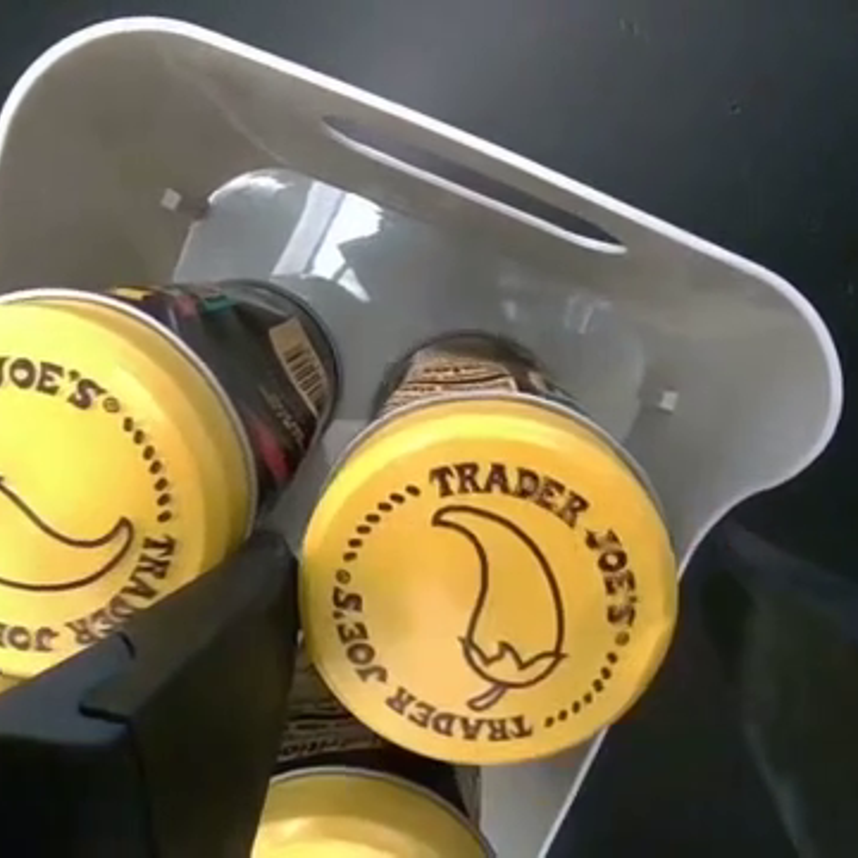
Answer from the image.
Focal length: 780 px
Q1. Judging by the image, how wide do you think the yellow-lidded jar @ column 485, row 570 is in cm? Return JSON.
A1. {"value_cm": 4.5}

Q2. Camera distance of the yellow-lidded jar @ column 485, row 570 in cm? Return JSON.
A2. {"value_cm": 9.1}

